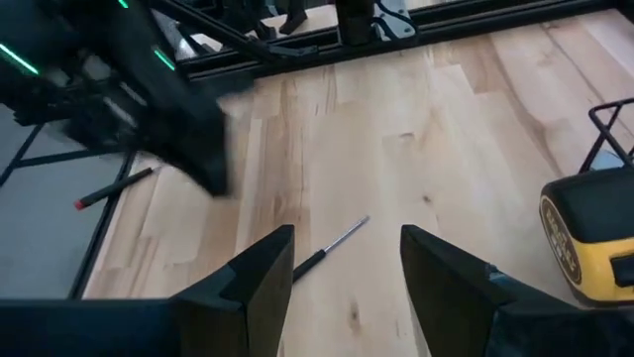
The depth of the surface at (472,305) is 0.07 m.
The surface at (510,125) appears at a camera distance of 0.38 m.
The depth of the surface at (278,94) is 0.50 m.
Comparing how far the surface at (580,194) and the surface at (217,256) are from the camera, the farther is the surface at (217,256).
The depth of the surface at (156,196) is 0.43 m.
